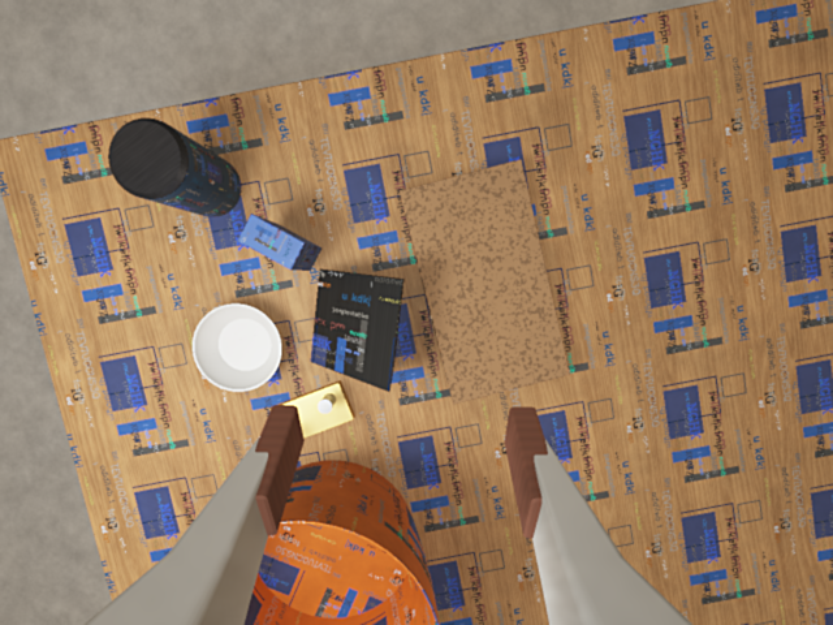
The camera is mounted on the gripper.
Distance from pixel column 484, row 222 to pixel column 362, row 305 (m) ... 0.159
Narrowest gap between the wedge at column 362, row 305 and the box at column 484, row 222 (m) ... 0.019
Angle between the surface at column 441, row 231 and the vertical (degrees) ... 90
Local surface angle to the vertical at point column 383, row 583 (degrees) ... 90
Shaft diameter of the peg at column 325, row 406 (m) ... 0.015
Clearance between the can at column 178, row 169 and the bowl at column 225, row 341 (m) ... 0.097
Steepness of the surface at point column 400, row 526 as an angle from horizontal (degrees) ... 83
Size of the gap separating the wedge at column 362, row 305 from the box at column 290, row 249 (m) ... 0.008
